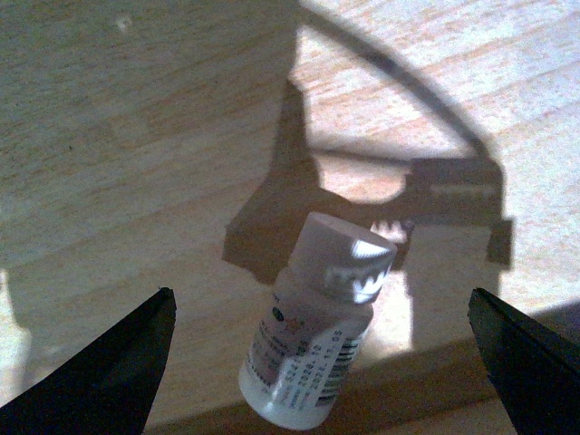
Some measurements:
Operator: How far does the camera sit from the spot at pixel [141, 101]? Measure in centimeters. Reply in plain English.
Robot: Seen from the camera, the spot at pixel [141, 101] lies at a depth of 11.5 centimetres.
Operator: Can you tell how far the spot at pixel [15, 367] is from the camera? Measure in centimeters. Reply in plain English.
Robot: The camera's distance to the spot at pixel [15, 367] comes out to 13.4 centimetres.
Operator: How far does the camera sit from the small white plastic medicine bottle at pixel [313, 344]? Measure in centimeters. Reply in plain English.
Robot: From where the picture was taken, the small white plastic medicine bottle at pixel [313, 344] is about 9.0 centimetres away.
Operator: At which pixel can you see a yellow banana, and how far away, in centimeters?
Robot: The camera can't see the yellow banana from here.
